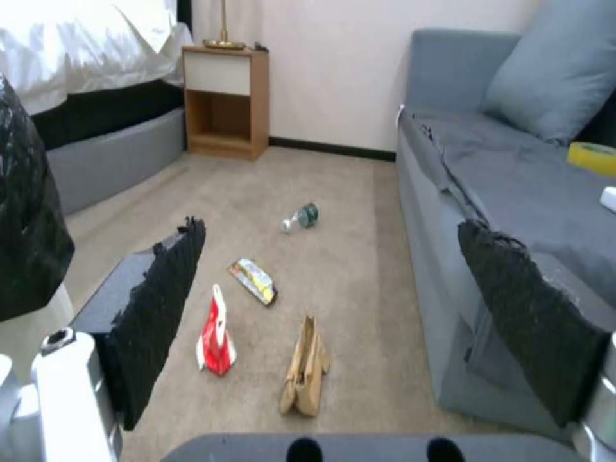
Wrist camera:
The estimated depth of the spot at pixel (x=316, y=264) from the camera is 102.7 cm.
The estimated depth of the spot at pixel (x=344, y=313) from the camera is 84.8 cm.
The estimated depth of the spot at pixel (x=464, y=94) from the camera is 161.6 cm.
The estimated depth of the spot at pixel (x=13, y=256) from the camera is 31.4 cm.
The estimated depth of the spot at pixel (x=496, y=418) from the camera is 61.0 cm.
